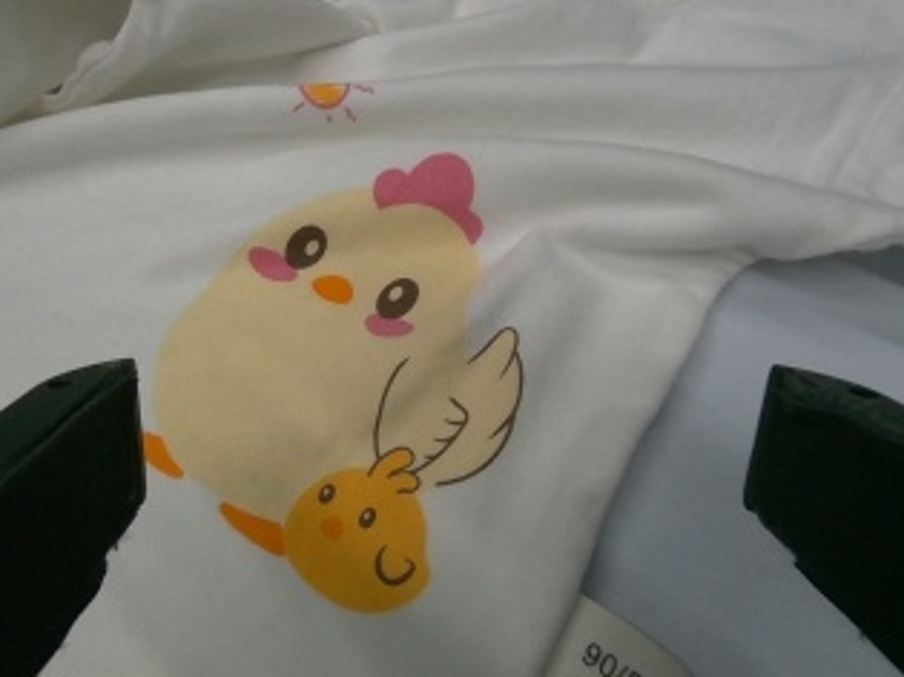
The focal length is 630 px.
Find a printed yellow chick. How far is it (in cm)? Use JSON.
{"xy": [328, 377], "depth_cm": 15.5}
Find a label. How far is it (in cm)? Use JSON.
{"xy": [618, 649], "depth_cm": 11.4}
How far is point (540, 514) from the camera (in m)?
0.129
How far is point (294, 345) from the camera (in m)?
0.162
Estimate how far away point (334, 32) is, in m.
0.213
